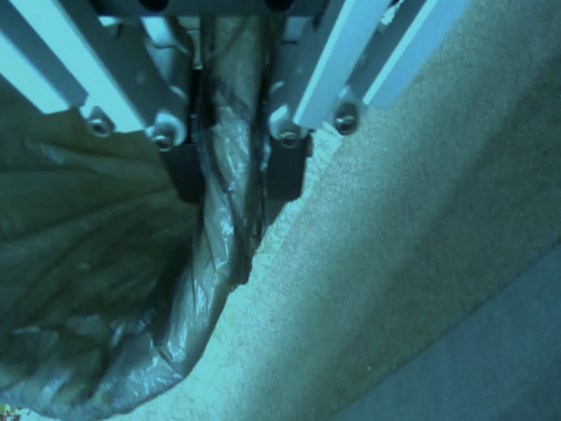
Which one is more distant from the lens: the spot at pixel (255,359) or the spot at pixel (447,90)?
The spot at pixel (255,359).
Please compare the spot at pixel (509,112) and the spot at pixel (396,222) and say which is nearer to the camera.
The spot at pixel (509,112).
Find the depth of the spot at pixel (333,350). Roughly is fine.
38 cm.
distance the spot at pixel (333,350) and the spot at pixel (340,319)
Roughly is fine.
4 cm.
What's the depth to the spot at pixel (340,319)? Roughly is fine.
37 cm.
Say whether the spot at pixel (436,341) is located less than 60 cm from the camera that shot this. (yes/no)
Yes.
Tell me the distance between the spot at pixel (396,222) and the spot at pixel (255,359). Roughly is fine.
26 cm.
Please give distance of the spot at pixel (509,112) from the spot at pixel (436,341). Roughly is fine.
20 cm.
